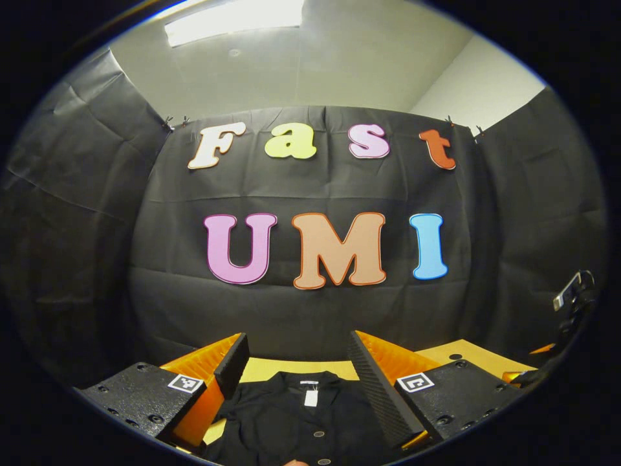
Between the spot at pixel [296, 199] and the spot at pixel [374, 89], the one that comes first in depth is the spot at pixel [296, 199].
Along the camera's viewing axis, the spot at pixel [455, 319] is 0.571 meters out.
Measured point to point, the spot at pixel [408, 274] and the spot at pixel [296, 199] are 0.509 meters apart.
